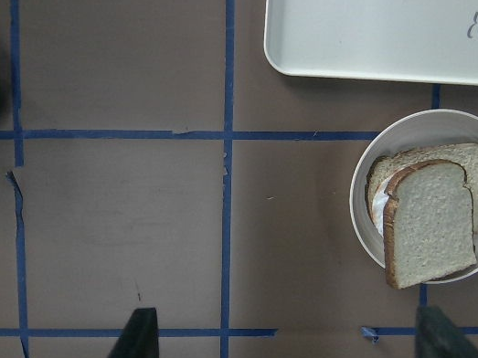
1. L/R offset to the plate at pixel (441,126) from the tips?
Right by 201 mm
2. Give the depth of the plate at pixel (441,126) relative to the camera.
471 mm
3. The bread at pixel (429,206) sideways from the fingers: how far?
Right by 181 mm
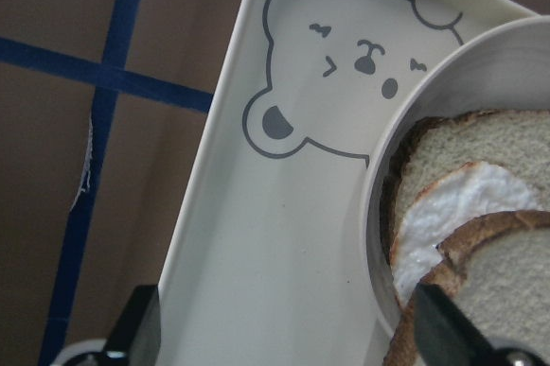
4. L/R offset to the bread at pixel (494,269) from the tips?
Right by 94 mm
5. Give the depth of the bread at pixel (494,269) relative to the camera.
190 mm
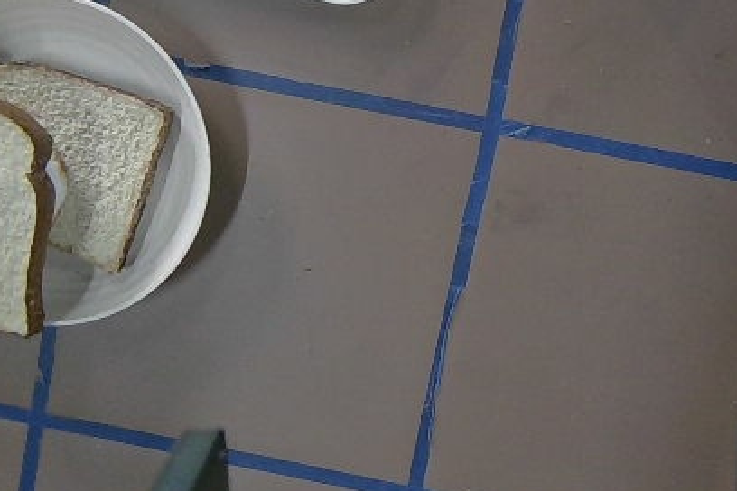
6. L/R offset to the plate at pixel (47,27) from the tips?
Left by 231 mm
7. Give the depth of the plate at pixel (47,27) relative to the camera.
493 mm
